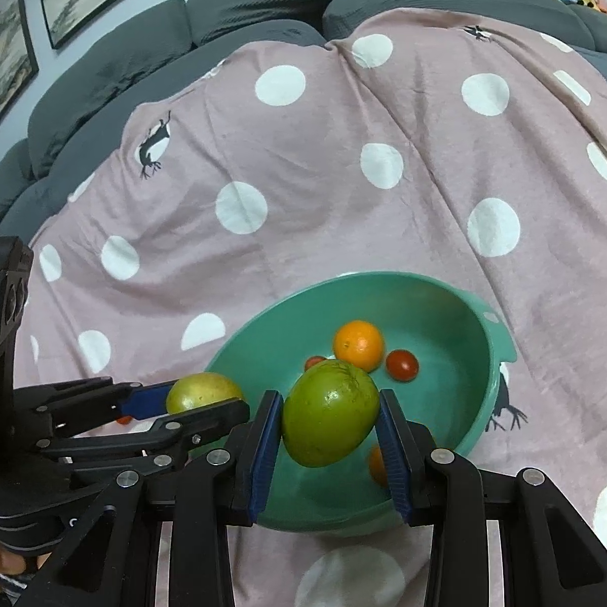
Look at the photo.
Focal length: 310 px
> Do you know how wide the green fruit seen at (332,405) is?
My estimate is 3.1 centimeters.
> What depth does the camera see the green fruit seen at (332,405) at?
The depth is 9.8 centimeters.
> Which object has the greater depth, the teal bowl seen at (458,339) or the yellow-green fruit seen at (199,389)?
The teal bowl is deeper.
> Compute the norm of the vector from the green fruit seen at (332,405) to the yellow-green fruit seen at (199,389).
I get 9.2 centimeters.
